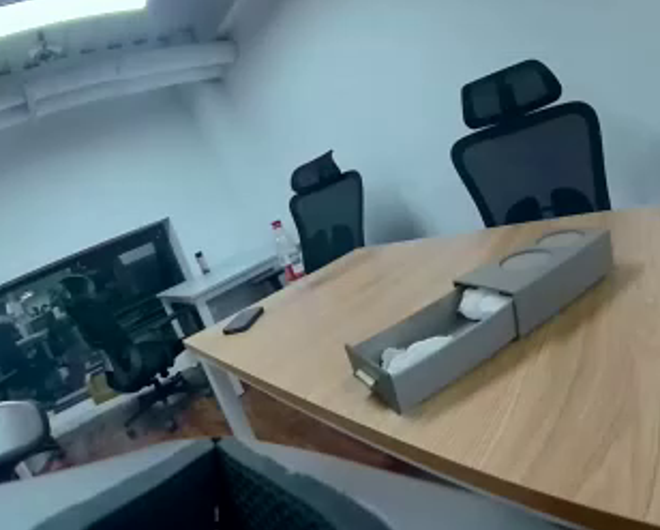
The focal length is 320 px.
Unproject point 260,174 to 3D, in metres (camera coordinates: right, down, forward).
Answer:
(-0.591, -0.814, 2.836)

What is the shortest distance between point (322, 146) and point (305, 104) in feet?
1.076

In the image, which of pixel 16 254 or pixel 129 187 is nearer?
pixel 16 254

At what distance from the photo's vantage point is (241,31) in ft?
7.442

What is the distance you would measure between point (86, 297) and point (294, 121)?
6.270 ft

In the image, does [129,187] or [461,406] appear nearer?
[461,406]

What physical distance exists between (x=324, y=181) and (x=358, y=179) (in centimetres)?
21.9

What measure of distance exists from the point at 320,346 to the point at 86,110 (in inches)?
119.05

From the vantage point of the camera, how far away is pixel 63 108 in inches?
65.63

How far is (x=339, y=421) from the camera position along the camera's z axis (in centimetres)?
39.1

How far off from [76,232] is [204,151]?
4.735 ft

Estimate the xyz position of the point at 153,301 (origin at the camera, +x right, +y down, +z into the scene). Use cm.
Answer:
(-156.9, 32.8, 260.8)

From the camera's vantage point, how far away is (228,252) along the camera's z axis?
2.990m

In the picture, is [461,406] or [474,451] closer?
[474,451]

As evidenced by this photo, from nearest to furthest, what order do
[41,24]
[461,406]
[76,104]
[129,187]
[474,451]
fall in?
[474,451] < [461,406] < [41,24] < [76,104] < [129,187]

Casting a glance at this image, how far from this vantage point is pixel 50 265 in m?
1.973

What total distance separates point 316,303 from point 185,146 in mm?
2611

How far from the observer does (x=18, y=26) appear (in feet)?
2.898

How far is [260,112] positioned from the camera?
8.332 ft

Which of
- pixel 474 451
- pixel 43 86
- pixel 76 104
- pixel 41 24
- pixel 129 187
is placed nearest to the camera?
pixel 474 451

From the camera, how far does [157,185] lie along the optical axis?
2591 millimetres

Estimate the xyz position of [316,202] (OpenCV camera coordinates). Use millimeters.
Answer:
(-72, -358, 1899)

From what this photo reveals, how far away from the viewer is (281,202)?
110.30 inches
